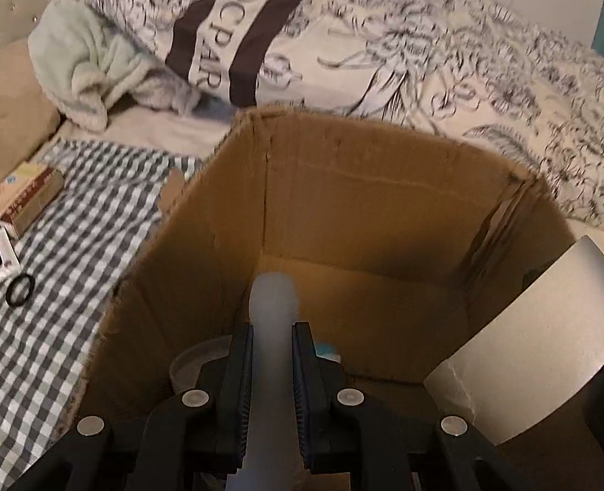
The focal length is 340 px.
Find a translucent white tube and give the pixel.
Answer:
[264, 365]

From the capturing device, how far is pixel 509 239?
0.774ft

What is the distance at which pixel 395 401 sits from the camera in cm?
23.4

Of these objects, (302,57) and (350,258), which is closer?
(350,258)

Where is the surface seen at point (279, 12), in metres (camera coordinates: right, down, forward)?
(-0.021, -0.284, 0.347)

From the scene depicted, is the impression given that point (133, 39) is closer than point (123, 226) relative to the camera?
No

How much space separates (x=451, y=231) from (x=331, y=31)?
274mm

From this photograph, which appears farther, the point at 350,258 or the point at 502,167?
the point at 350,258

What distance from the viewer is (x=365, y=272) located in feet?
1.029

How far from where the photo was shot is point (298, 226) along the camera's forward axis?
28.9 cm

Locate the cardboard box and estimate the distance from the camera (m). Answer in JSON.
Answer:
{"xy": [339, 177], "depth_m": 0.247}

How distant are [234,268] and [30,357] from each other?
199 millimetres

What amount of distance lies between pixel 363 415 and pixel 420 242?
0.229 m

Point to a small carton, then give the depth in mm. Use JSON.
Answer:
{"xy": [20, 199], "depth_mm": 293}

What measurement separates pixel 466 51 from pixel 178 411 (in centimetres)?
51.1

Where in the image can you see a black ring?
(20, 290)

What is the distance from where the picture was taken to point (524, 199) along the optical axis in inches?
8.51

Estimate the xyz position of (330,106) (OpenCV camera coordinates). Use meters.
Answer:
(0.036, -0.163, 0.378)

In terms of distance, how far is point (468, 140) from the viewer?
1.243ft

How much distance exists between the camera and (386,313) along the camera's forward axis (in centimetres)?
28.7

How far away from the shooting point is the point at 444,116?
1.226 feet
